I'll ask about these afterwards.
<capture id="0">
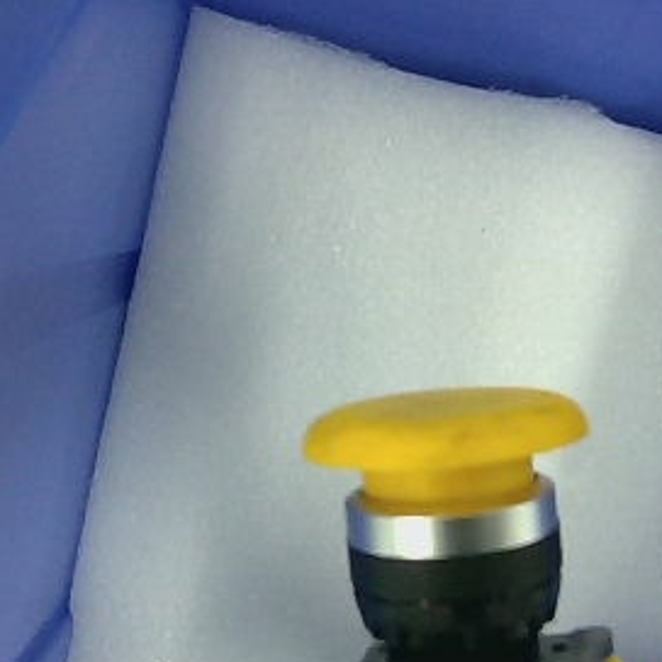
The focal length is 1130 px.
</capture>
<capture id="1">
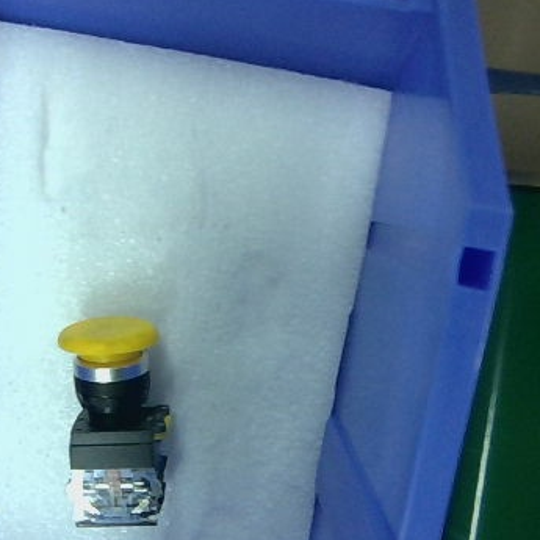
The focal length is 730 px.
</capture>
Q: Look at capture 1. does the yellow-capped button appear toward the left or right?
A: Left.
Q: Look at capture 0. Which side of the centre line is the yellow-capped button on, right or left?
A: Right.
